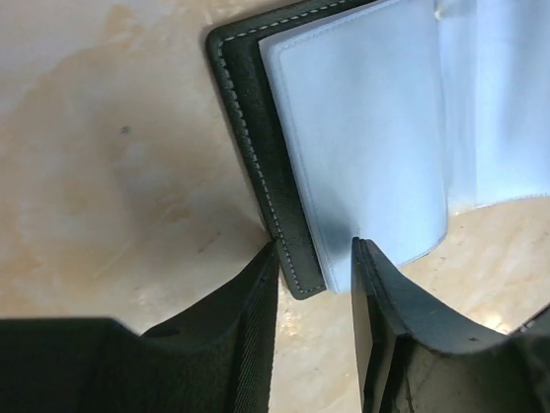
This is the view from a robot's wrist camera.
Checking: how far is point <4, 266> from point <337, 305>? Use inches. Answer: ~4.9 inches
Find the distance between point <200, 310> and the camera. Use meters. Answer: About 0.089 meters.
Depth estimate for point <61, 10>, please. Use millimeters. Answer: Point <61, 10> sits about 93 millimeters away.
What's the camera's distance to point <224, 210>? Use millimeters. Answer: Around 136 millimeters.
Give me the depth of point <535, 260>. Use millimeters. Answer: I'd say 280 millimeters.
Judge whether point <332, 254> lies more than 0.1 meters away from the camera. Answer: Yes
